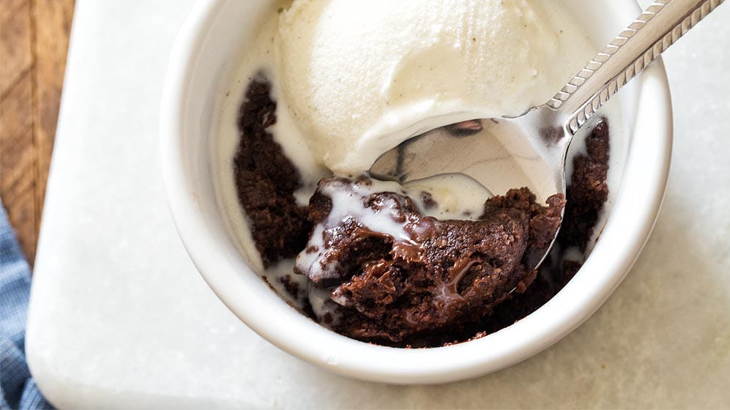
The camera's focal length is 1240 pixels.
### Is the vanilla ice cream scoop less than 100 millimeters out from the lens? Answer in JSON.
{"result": false}

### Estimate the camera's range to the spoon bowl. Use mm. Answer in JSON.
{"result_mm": 241}

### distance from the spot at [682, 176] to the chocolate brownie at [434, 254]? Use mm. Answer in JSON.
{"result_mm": 62}

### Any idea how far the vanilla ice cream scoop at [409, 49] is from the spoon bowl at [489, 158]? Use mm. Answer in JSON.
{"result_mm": 27}

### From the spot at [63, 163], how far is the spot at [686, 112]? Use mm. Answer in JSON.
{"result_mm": 135}

